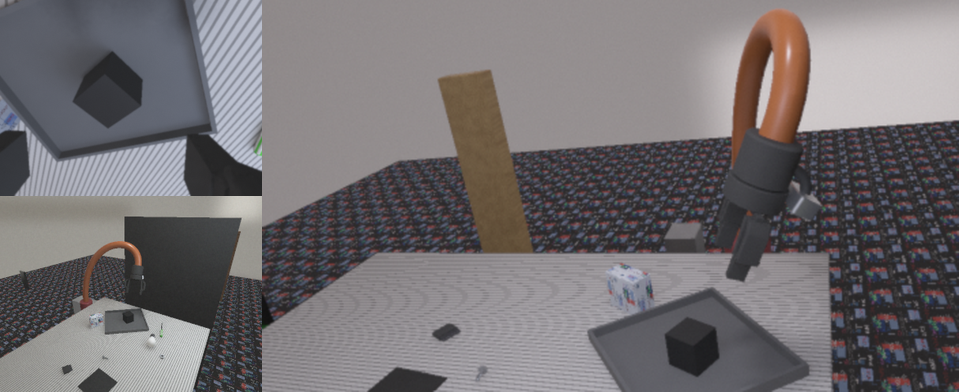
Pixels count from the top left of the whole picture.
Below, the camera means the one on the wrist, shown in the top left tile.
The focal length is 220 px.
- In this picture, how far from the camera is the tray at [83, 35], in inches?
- Estimated at 9.0 inches.
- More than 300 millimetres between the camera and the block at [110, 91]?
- no
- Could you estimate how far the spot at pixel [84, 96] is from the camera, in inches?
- That's 8.5 inches.
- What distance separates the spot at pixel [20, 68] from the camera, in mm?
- Somewhere near 261 millimetres.
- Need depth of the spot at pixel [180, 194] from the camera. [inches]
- 16.1 inches or so.
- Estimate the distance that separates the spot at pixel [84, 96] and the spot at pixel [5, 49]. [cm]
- Just about 11.6 centimetres.
